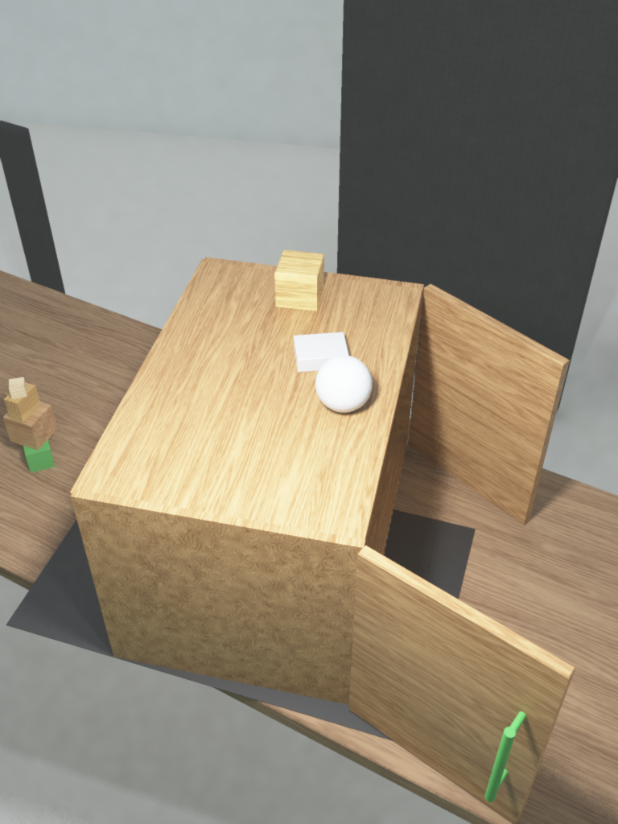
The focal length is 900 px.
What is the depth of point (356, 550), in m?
0.922
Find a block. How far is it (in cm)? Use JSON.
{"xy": [22, 404], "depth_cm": 136.6}
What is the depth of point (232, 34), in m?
3.810
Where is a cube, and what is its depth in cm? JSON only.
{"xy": [18, 388], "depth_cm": 134.9}
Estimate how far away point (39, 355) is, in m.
1.645
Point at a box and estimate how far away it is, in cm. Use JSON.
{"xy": [318, 349], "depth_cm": 112.2}
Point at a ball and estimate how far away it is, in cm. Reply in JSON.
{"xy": [344, 384], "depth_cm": 102.1}
